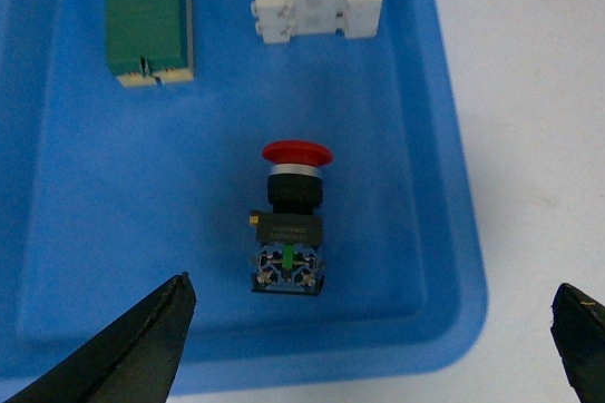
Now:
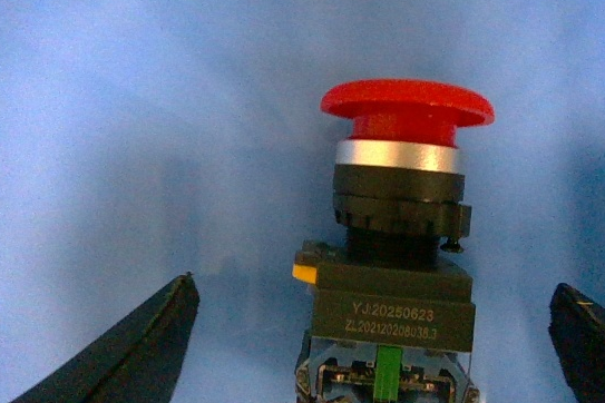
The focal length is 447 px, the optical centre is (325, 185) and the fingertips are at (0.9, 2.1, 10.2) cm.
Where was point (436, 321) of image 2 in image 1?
[306, 232]
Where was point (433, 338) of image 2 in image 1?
[305, 239]
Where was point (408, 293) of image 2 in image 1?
[295, 222]
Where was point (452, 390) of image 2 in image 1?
[315, 262]
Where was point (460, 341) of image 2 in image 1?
[316, 240]
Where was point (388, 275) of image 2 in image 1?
[287, 216]
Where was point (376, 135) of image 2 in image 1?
[283, 161]
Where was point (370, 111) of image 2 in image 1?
[282, 153]
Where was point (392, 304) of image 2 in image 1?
[289, 226]
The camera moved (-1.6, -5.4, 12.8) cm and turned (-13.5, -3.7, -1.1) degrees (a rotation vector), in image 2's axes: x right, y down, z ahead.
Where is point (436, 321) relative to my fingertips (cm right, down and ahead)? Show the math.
In image 1: (306, 232)
Lens distortion: small
With the camera's turn undone = (306, 232) rotated by (13.5, 3.7, 1.1) degrees = (335, 126)
Shift in y = 126 - 321 = -195 px
Pixels from centre = 126 - 185 = -59 px
Depth = (focal length · move down - pixels from centre · move ahead) / shift = (447 · (-5.4) - (-59) · 12.8) / (-195) = (-2413.8 - (-755.2)) / (-195) = -1658.6 / (-195) = 8.5 cm
Right of the camera = (x - centre x) · depth / focal length = (436 - 325) · 8.5 / 447 = 2.1 cm
Down from the camera = (y - centre y) · depth / focal length = (321 - 185) · 8.5 / 447 = 2.6 cm
From the fingertips = (right, down, depth) - fingertips = (2.1, 2.6, 8.5) - (0.9, 2.1, 10.2) = (1.2, 0.5, -1.7) cm
Between the fingers? yes
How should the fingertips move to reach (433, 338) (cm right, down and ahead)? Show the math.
In image 1: (305, 239)
Lens distortion: small
With the camera's turn undone = (305, 239) rotated by (13.5, 3.7, 1.1) degrees = (334, 133)
Shift in y = 133 - 338 = -205 px
Pixels from centre = 133 - 185 = -52 px
Depth = (focal length · move down - pixels from centre · move ahead) / shift = (447 · (-5.4) - (-52) · 12.8) / (-205) = (-2413.8 - (-665.6)) / (-205) = -1748.2 / (-205) = 8.5 cm
Right of the camera = (x - centre x) · depth / focal length = (433 - 325) · 8.5 / 447 = 2.1 cm
Down from the camera = (y - centre y) · depth / focal length = (338 - 185) · 8.5 / 447 = 2.9 cm
From the fingertips = (right, down, depth) - fingertips = (2.1, 2.9, 8.5) - (0.9, 2.1, 10.2) = (1.2, 0.8, -1.7) cm
Between the fingers? yes
